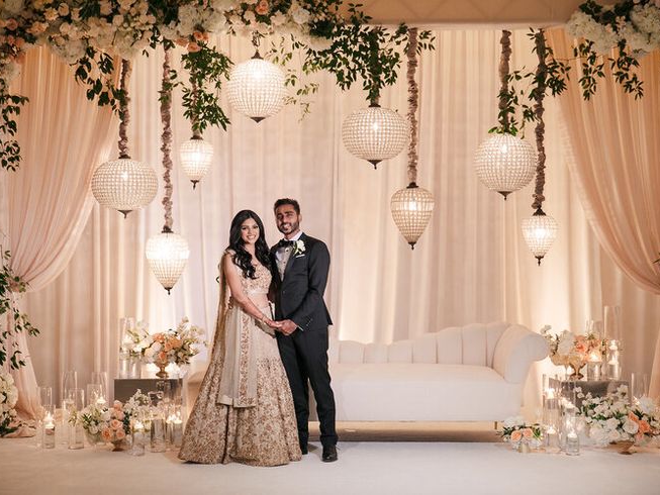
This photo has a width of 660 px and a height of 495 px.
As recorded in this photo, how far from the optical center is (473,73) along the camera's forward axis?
28.4 feet

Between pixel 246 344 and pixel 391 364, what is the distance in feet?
5.79

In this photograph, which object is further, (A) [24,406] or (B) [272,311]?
(A) [24,406]

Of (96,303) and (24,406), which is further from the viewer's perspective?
(96,303)

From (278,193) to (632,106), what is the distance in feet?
10.5

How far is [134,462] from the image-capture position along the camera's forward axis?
5683 millimetres

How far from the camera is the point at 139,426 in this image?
5921mm

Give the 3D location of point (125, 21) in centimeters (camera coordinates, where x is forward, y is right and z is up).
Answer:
(602, -130, 144)

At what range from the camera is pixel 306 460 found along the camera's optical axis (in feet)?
18.8

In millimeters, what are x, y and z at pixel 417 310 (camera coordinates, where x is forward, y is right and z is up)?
(8613, 803, -577)

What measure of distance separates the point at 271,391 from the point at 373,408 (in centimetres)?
101

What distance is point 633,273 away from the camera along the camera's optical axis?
7111 mm

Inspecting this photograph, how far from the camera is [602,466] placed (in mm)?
5569

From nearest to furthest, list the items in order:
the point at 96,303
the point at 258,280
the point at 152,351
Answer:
1. the point at 258,280
2. the point at 152,351
3. the point at 96,303

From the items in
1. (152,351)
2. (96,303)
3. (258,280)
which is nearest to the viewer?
(258,280)

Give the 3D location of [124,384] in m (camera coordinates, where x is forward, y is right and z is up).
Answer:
(6.66, -1.45, -0.97)

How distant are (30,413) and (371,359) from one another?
256 cm

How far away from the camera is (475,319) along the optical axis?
8.58 meters

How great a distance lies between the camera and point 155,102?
8728mm

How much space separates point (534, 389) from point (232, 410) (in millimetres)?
3903

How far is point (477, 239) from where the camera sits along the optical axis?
8.60 meters

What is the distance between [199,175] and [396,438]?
247 cm

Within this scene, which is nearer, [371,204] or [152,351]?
[152,351]
